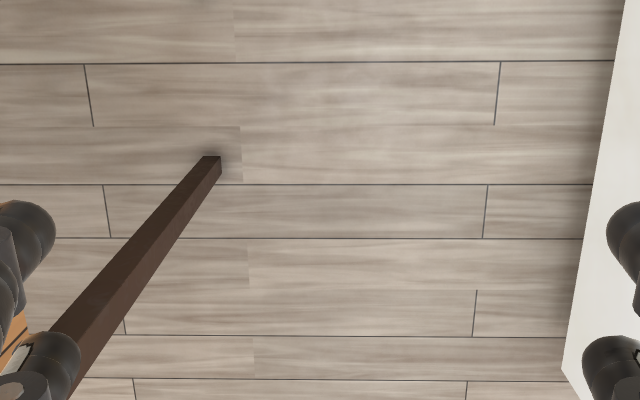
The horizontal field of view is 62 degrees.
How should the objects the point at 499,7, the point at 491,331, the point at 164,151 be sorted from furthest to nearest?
the point at 491,331, the point at 164,151, the point at 499,7

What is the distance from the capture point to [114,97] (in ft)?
3.64

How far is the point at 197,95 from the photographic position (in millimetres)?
1103

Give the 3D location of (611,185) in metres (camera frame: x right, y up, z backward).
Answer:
(0.526, 0.026, -0.956)

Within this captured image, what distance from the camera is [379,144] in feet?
3.71

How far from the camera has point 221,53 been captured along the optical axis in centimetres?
107.3

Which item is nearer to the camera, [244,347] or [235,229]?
[235,229]

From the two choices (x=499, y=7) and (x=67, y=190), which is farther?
(x=67, y=190)

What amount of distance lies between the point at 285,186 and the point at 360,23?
1.230ft

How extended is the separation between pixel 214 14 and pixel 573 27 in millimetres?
708

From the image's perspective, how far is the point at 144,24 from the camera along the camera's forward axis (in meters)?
1.06

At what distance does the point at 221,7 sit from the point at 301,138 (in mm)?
305

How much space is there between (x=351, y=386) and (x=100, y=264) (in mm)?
684

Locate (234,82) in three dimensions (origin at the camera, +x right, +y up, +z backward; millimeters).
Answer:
(-176, 242, -1092)

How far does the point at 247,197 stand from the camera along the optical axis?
1177mm

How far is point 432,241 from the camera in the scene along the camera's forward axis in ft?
3.95

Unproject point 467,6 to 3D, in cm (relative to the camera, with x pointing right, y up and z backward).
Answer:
(28.8, 37.7, -103.2)

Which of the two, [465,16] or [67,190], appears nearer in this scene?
[465,16]

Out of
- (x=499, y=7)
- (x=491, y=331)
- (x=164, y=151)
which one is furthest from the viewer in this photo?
(x=491, y=331)

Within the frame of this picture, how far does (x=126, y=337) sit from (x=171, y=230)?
2.118 ft

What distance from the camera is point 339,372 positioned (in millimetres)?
1330

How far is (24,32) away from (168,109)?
1.042 ft

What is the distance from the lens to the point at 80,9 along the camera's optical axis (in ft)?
3.45
